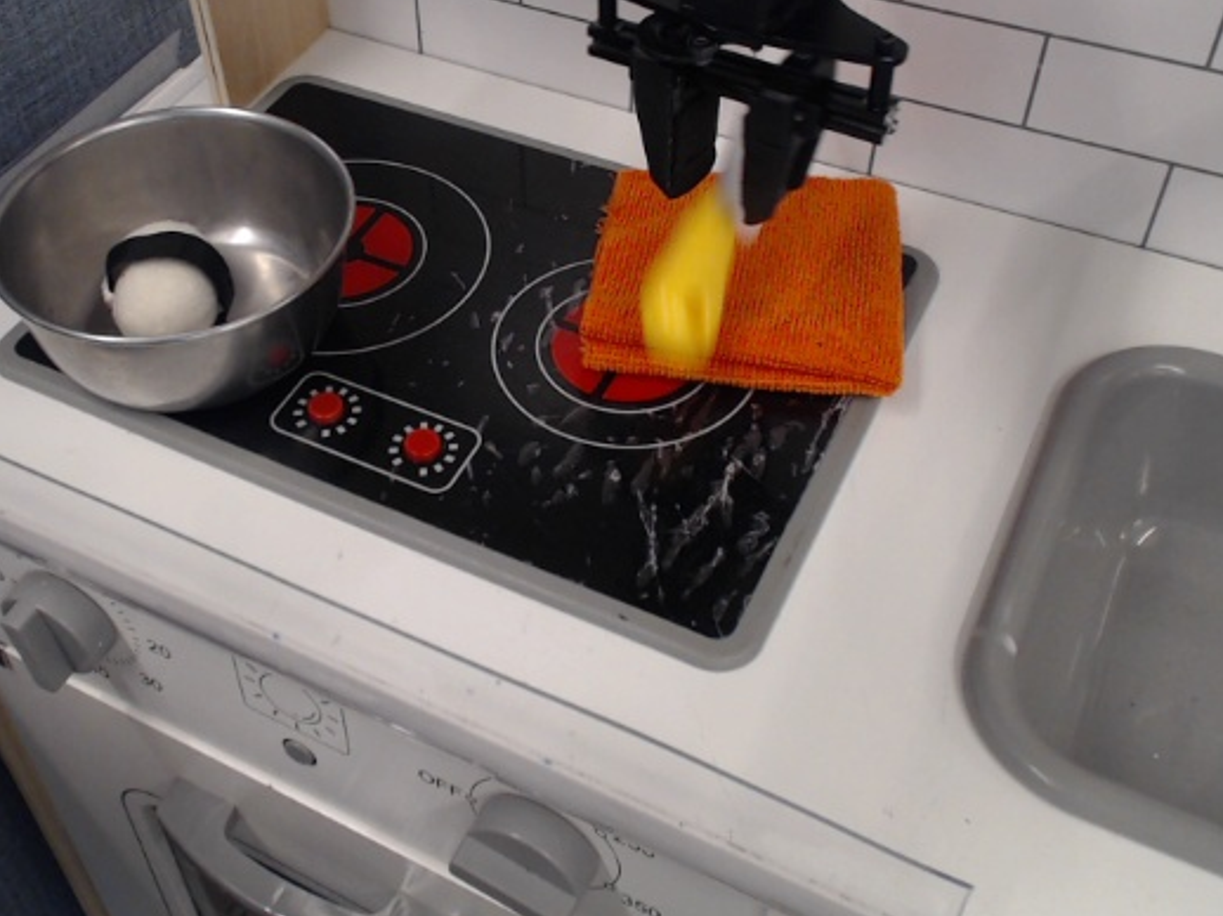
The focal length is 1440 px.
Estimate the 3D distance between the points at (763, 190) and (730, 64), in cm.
3.9
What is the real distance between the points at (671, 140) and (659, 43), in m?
0.031
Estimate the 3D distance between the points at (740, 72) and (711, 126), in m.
0.043
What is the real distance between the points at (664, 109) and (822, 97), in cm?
5.0
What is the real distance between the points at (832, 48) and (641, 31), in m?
0.070
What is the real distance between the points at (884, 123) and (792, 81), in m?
0.029
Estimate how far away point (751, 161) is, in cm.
42.9
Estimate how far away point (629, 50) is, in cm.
44.5
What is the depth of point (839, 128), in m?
0.414
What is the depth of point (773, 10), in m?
0.403
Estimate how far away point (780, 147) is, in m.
0.419
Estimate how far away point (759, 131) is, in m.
0.420
